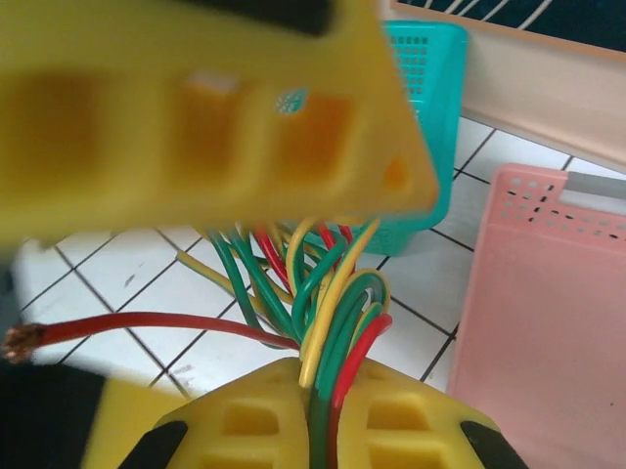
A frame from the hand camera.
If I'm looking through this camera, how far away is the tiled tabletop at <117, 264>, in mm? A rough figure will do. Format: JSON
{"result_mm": 471}
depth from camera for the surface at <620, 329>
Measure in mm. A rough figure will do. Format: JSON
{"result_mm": 347}
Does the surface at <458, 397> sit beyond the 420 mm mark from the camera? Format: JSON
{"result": false}
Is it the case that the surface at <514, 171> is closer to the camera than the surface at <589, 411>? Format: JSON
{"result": false}
